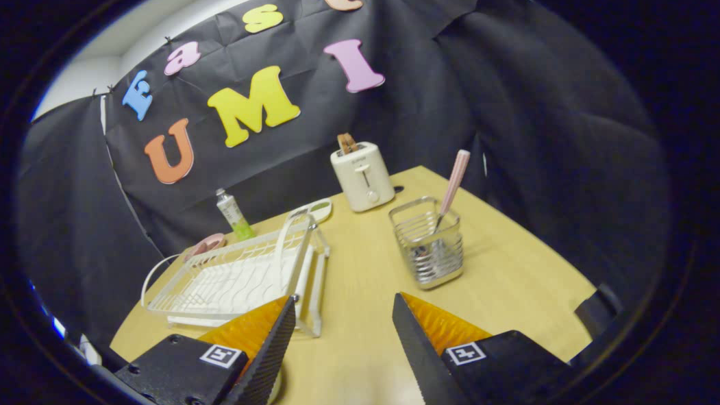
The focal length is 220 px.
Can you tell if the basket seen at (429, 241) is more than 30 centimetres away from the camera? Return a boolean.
False
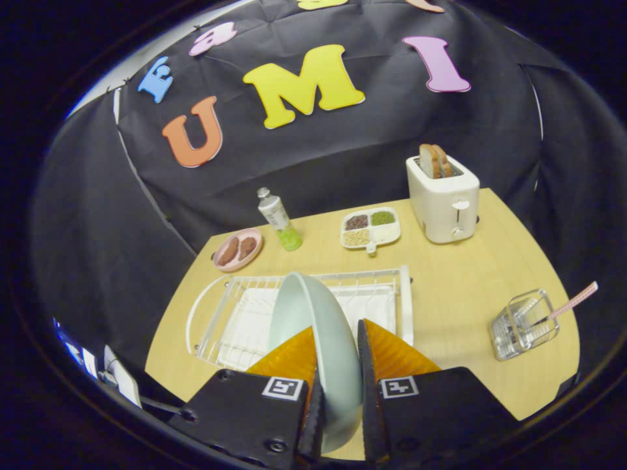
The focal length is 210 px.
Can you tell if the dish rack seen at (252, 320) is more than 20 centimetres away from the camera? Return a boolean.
True
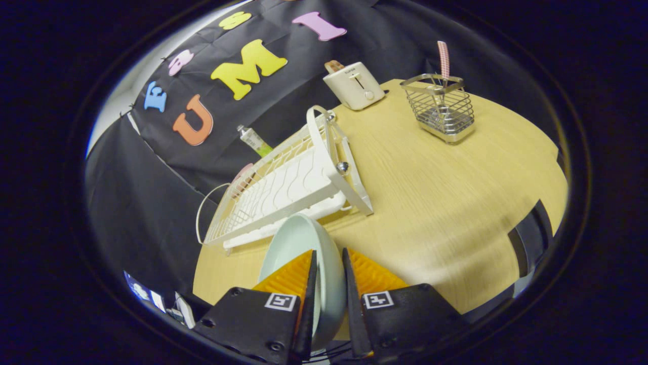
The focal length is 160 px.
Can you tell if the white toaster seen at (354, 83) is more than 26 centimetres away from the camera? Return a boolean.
True
